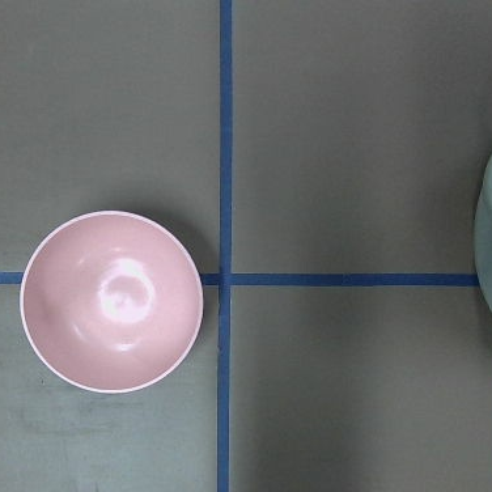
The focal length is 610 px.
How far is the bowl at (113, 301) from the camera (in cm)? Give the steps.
Real span: about 13.5 cm
Edges: (20, 301), (202, 301)
Apparent span = 202 - 20 = 182 px
Distance from the camera = focal length * real span / apparent span = 610 * 13.5 / 182 = 45.2 cm
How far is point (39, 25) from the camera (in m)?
0.486
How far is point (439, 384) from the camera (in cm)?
50.4
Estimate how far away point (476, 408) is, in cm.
50.6
